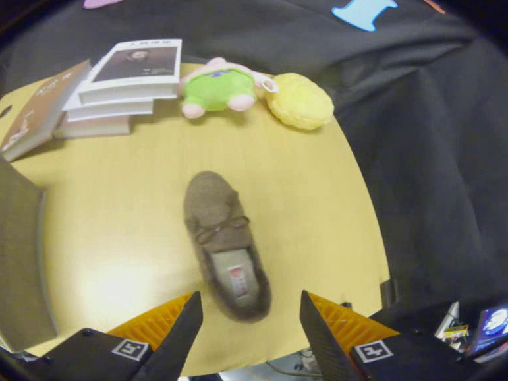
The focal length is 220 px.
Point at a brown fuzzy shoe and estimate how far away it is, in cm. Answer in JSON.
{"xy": [226, 242], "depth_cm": 24.4}
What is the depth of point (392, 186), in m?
0.850
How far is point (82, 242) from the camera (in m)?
0.238
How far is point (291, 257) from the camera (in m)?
0.355
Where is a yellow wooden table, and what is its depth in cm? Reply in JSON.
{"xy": [110, 233], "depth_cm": 26.2}
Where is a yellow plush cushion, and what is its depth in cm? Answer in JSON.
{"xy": [300, 101], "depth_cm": 41.0}
